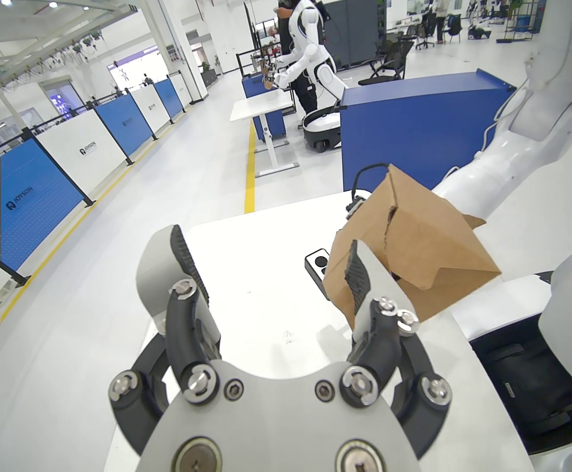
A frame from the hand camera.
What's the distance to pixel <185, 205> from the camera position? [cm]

228 cm

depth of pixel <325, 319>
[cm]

39 cm

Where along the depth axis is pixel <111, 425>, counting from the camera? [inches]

38 in

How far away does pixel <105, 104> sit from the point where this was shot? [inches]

134 in

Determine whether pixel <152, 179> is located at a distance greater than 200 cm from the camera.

yes

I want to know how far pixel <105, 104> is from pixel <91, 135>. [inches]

30 in

